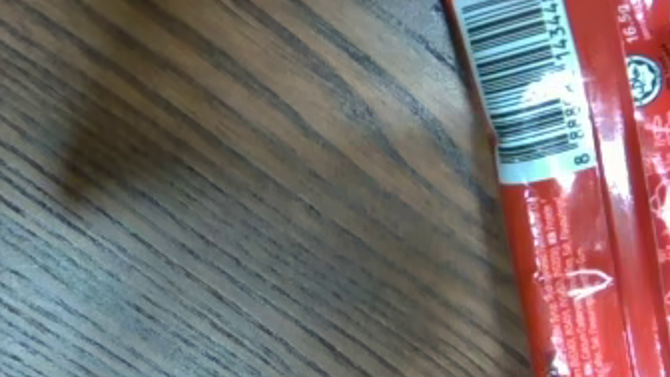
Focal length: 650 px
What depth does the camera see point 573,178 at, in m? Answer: ~0.116 metres
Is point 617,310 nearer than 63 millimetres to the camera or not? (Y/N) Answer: N
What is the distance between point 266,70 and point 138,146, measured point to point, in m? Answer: ~0.027 metres
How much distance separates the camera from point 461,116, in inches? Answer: ~4.8 inches
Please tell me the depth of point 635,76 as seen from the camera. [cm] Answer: ~11.5 centimetres
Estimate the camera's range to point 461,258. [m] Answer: ~0.130 metres
